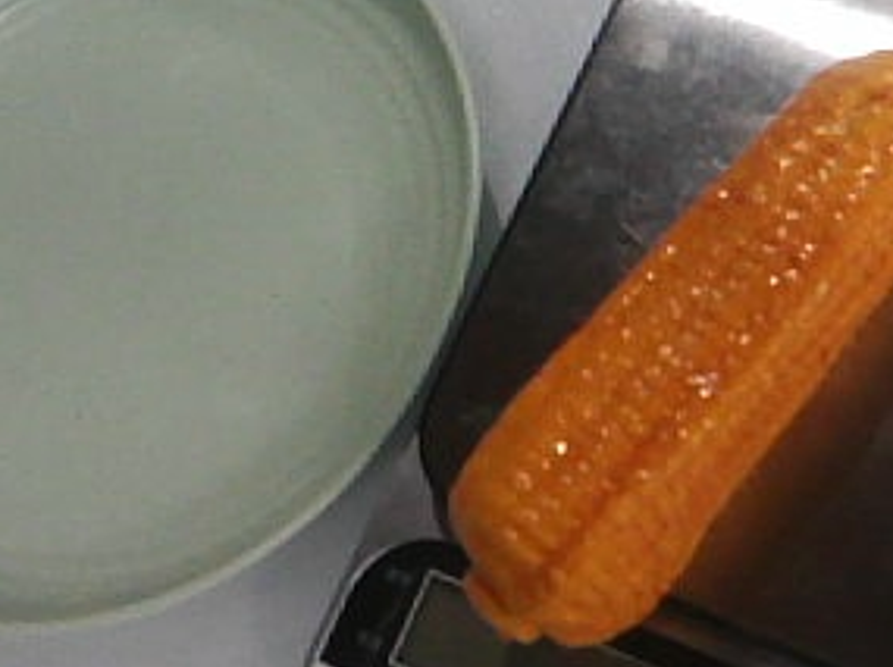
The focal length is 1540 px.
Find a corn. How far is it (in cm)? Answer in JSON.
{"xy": [587, 502], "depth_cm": 26.9}
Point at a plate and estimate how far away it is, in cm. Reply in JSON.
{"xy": [108, 220], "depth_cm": 39.2}
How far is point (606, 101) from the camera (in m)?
0.336
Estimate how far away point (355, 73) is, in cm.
38.8
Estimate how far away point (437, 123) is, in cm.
37.0
